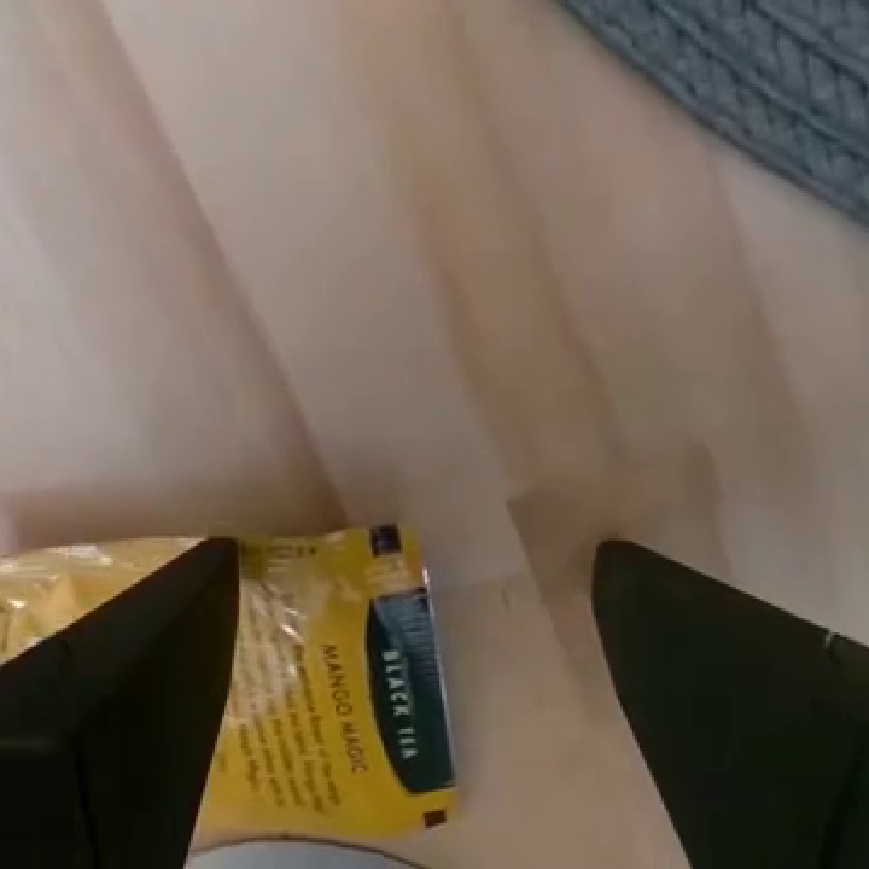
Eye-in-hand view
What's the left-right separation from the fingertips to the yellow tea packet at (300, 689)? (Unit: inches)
0.7 left
